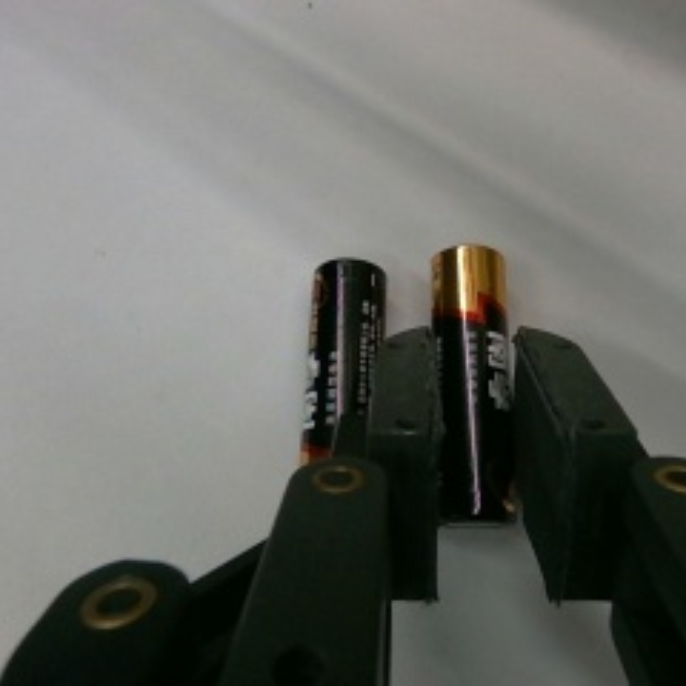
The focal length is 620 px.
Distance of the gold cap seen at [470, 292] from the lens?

Its depth is about 97 mm.

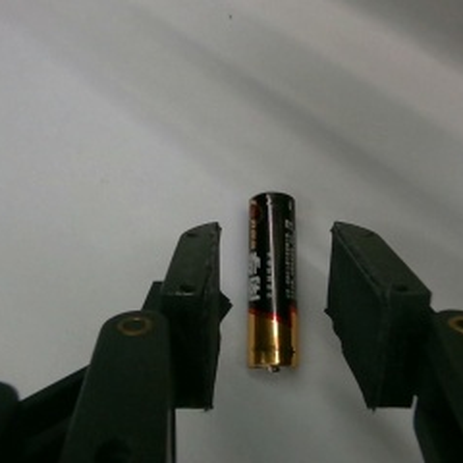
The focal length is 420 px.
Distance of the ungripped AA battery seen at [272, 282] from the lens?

Its depth is about 117 mm.

